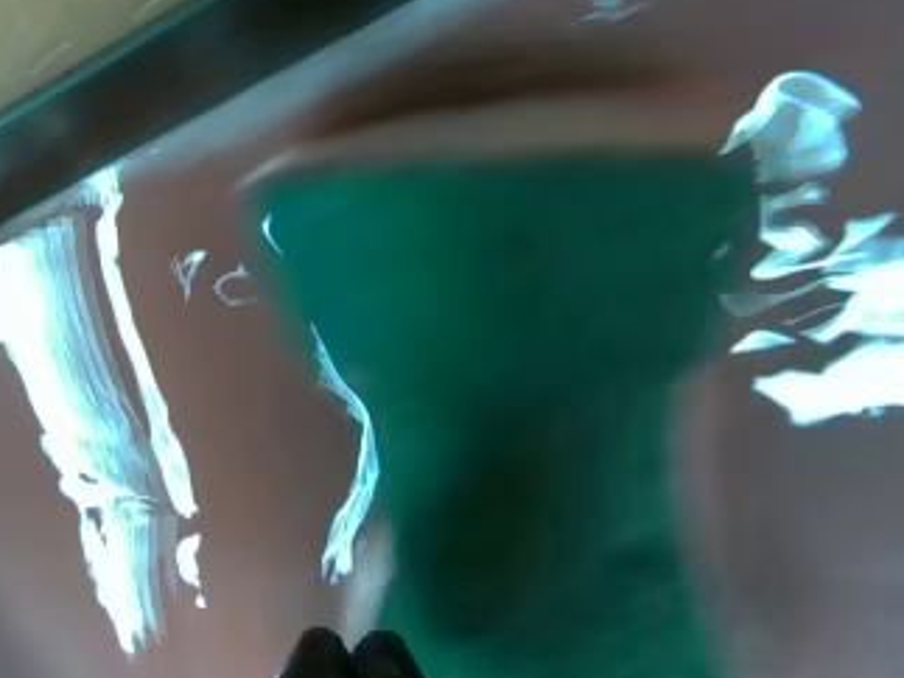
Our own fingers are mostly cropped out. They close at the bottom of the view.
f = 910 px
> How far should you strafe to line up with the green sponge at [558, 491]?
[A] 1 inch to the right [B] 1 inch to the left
A
